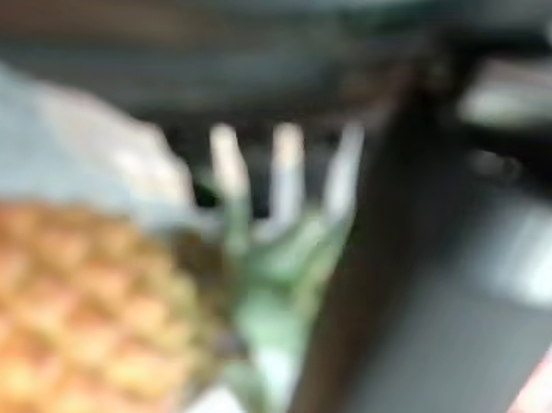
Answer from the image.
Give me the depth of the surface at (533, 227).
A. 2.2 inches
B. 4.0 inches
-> A
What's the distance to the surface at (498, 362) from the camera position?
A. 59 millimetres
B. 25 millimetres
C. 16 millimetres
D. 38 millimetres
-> A
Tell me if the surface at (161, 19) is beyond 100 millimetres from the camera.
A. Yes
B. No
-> B
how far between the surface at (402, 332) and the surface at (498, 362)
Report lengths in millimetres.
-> 14 millimetres
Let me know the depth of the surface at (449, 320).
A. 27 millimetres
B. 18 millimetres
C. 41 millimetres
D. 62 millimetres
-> D
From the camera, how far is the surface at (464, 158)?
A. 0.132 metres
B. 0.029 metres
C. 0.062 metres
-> C
